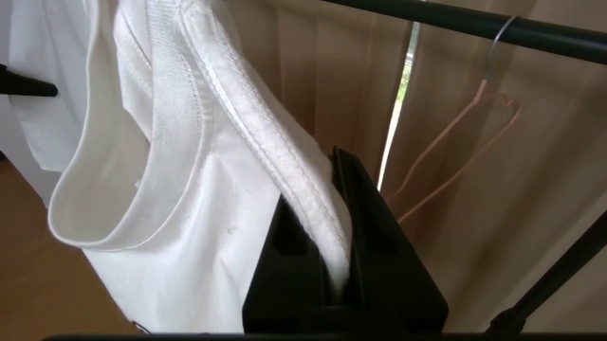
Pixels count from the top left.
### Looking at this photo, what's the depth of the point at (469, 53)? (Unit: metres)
Approximately 0.586 m.

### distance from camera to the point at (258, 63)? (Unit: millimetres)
Approximately 1068 mm.

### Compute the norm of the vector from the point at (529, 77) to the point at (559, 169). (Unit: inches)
Approximately 7.2 in.

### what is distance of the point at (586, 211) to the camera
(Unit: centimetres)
Approximately 52.8 cm.

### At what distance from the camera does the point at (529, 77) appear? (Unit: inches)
Approximately 20.1 in.

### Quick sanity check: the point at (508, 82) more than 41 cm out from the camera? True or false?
True.

